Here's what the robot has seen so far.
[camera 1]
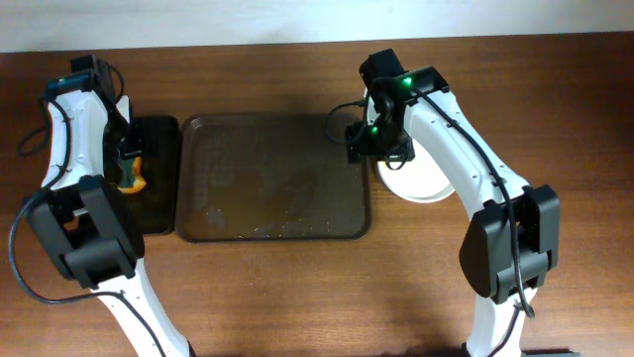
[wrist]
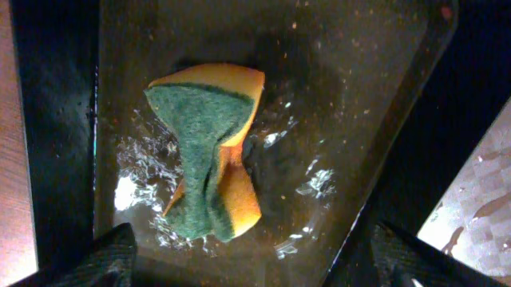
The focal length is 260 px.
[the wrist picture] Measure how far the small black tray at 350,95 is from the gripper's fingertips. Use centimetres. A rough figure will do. 9 centimeters in a straight line.
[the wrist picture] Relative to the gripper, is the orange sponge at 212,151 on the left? Yes
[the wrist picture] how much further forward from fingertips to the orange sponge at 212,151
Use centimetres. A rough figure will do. Looks like 4 centimeters.
